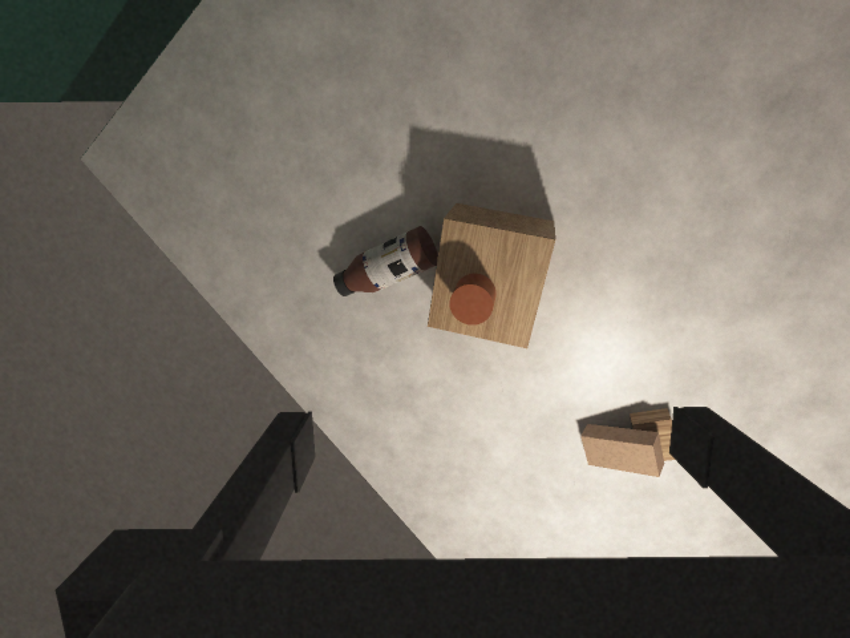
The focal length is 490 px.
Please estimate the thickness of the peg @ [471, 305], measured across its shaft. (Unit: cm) 4.3
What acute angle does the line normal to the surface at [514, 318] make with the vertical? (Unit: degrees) 0
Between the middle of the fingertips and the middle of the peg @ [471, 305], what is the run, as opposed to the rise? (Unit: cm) 10.5
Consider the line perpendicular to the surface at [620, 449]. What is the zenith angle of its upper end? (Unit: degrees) 24
